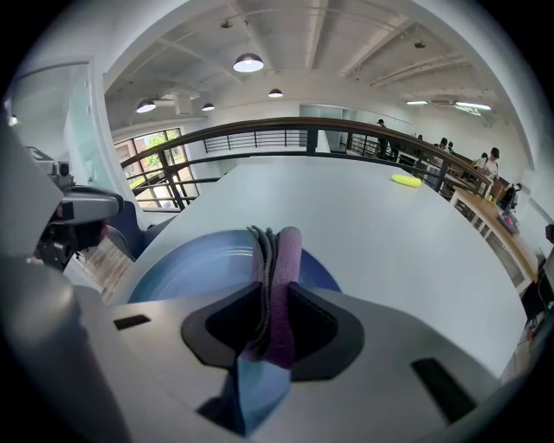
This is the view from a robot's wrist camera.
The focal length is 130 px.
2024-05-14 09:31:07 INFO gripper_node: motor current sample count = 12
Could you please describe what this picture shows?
A gripper holds a piece of fabric over a blue plate-like object on a white table, in a bright room with a railing and a few people in the background.
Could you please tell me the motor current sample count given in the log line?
12 samples
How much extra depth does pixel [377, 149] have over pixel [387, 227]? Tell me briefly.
About 9.9 feet further away.
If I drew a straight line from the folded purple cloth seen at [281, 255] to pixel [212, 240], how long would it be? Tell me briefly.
About 0.4 feet apart.
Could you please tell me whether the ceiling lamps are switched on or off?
The ceiling lamps are switched on.
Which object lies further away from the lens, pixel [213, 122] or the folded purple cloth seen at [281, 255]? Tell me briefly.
Pixel [213, 122], by depth.
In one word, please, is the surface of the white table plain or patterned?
Plain
